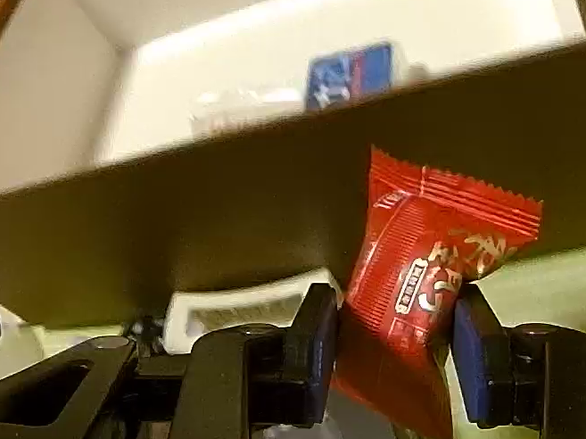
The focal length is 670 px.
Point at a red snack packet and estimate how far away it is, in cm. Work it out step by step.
Pixel: (436, 229)
Opposite edges: (379, 410), (460, 176)
Apparent size = sqrt((460 - 379)**2 + (410 - 176)**2) = 248 px
Physical size ~ 5.5 cm
Distance = focal length * physical size / apparent size = 670 * 5.5 / 248 = 14.9 cm
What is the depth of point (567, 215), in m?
0.26
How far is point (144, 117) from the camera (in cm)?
44.7
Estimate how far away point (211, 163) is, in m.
0.23
